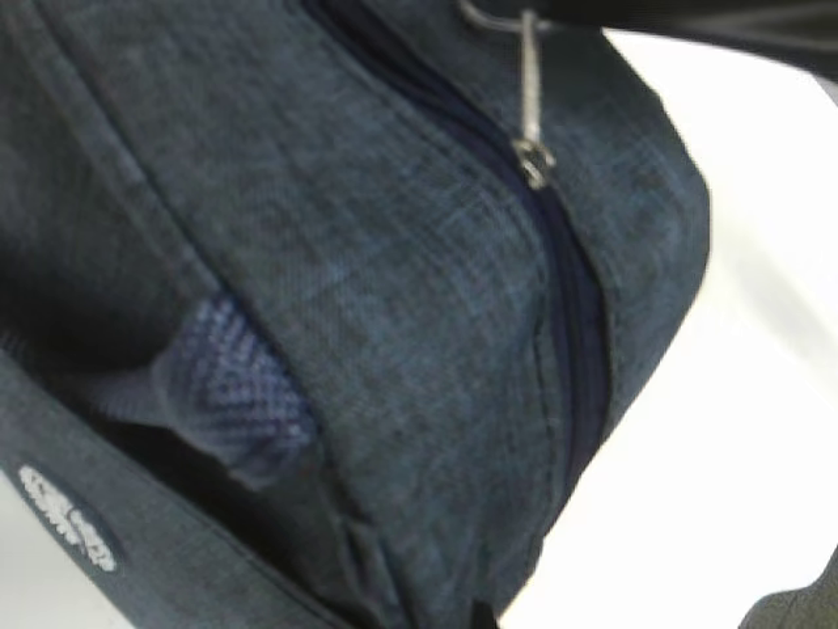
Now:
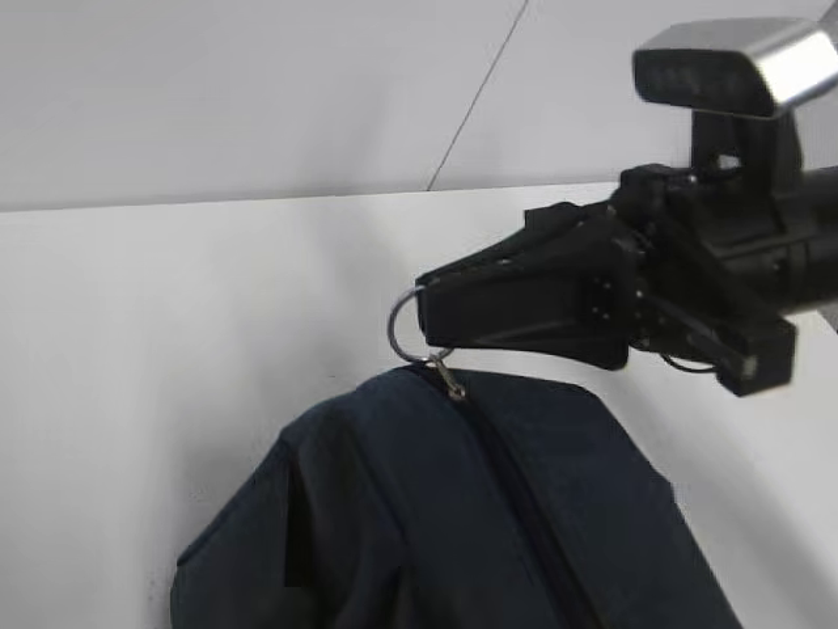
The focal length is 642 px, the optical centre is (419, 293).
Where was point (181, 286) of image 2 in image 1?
out of view
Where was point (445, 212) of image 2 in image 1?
out of view
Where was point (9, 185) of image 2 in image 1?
out of view
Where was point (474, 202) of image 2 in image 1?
out of view
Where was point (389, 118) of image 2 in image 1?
out of view
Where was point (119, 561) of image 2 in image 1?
out of view
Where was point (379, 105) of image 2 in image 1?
out of view
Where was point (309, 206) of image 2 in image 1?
out of view
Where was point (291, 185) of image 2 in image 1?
out of view
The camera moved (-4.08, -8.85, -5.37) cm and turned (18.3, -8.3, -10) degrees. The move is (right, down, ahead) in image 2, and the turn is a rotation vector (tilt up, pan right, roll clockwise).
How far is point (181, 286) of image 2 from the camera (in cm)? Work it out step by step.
In image 1: out of view, so can't triangulate
Estimated depth ≈ 42.9 cm
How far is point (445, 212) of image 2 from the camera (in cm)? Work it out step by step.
In image 1: out of view, so can't triangulate
Estimated depth ≈ 54.8 cm
